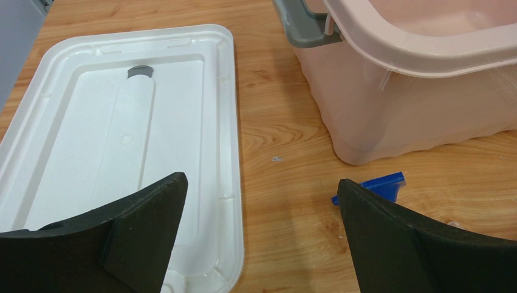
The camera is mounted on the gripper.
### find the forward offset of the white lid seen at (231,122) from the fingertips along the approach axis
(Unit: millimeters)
95 mm

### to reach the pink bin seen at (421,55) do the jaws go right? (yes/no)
yes

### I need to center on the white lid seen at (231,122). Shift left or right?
left

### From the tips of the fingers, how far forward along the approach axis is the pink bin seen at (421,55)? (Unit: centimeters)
1 cm

